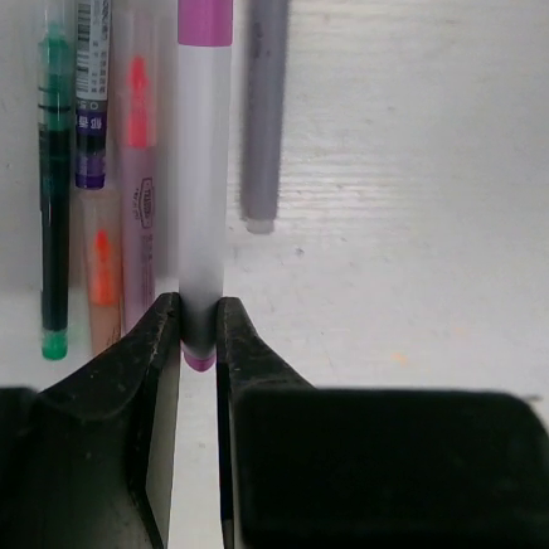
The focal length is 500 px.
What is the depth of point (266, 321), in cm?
19.5
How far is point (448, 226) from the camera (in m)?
0.185
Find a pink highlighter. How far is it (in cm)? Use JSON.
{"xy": [137, 171], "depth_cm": 16.4}
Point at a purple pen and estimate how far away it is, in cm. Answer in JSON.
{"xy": [265, 96], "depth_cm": 15.6}
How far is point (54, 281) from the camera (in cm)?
17.1
